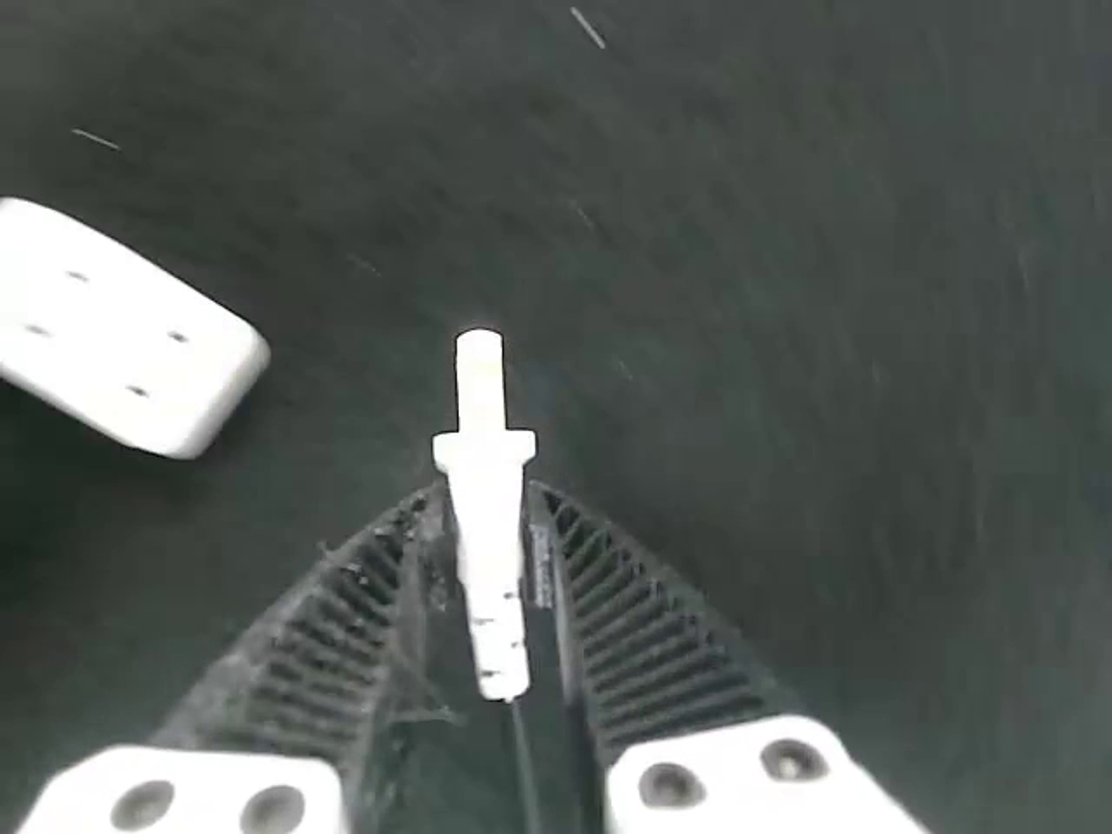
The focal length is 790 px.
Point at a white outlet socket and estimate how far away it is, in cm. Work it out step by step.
Pixel: (122, 358)
Opposite edges: (61, 408), (146, 261)
Size in pixels = √((146 - 61)² + (408 - 261)²) = 170 px
True size ≈ 3.0 cm
Distance = focal length · true size / size in pixels = 790 · 3.0 / 170 = 13.9 cm
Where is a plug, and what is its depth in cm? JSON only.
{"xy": [482, 522], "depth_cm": 12.0}
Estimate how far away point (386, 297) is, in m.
0.17
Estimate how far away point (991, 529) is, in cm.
20.3
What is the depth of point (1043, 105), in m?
0.21
